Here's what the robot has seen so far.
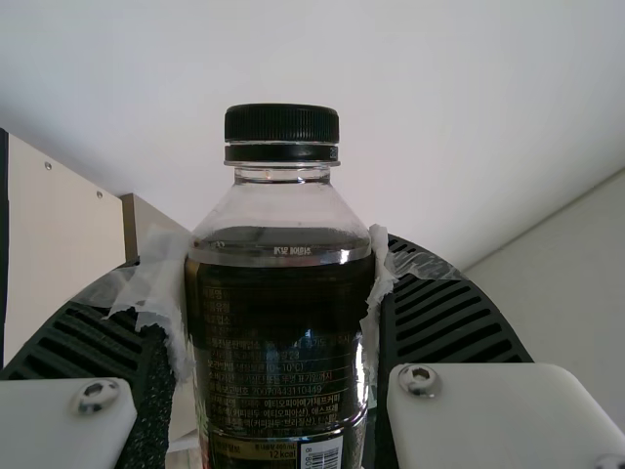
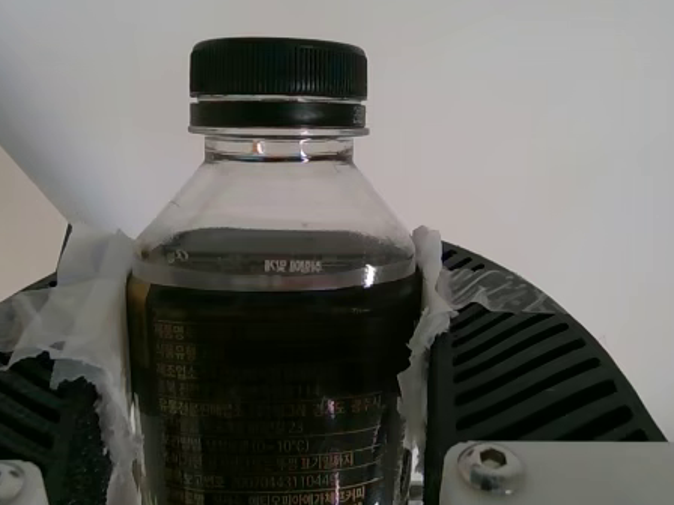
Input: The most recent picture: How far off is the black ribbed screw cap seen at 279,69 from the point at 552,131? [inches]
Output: 21.6 inches
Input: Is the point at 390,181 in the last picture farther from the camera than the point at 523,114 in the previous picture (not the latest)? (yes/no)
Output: no
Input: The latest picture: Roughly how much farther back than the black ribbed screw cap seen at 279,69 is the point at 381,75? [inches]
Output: 17.4 inches
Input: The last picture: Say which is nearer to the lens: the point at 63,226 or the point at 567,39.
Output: the point at 567,39
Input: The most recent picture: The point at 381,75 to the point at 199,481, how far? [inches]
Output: 19.3 inches
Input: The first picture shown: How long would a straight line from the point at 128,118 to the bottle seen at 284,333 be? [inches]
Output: 24.7 inches
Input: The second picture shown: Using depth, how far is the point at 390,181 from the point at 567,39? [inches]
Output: 9.0 inches
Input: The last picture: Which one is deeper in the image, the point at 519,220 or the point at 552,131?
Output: the point at 519,220
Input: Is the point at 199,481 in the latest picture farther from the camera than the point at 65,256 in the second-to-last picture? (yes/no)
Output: no
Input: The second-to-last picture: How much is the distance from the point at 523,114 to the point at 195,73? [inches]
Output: 24.7 inches
